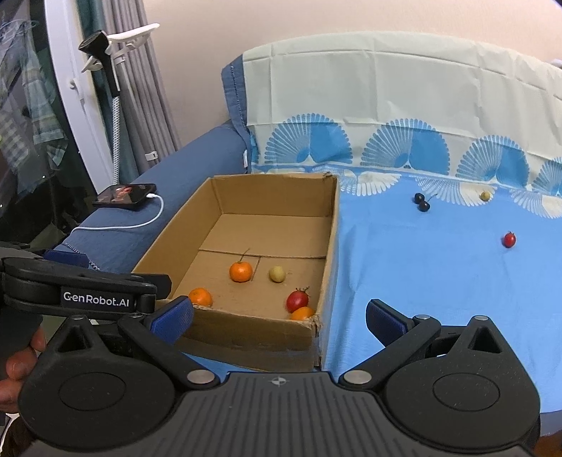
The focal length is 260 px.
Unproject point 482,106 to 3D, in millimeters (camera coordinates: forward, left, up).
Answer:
(544, -578, 356)

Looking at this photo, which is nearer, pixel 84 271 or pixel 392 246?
pixel 84 271

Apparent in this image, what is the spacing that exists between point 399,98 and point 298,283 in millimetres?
580

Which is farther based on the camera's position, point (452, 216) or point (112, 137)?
point (112, 137)

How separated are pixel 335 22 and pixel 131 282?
93.3cm

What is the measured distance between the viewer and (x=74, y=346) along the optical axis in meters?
0.07

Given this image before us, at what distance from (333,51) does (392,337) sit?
2.539 feet

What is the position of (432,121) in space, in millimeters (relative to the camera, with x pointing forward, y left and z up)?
(626, -428, 306)

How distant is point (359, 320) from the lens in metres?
0.38

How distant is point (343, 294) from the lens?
0.43m

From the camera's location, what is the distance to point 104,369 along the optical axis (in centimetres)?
5.0

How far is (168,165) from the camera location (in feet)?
2.05

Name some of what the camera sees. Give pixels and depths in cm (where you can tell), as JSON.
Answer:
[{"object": "small yellow fruit", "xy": [484, 195], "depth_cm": 56.2}, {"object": "yellowish fruit", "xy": [276, 273], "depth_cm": 44.2}, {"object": "garment steamer", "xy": [104, 55], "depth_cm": 59.6}, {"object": "small orange", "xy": [303, 312]}, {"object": "open cardboard box", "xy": [330, 240]}, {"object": "red tomato", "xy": [509, 239], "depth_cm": 42.7}]

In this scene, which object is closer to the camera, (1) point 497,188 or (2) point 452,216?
(2) point 452,216

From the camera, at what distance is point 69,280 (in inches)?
3.92

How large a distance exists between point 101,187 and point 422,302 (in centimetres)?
131.9

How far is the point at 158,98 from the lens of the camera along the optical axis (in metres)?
0.99

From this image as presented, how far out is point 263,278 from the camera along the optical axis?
1.510 feet
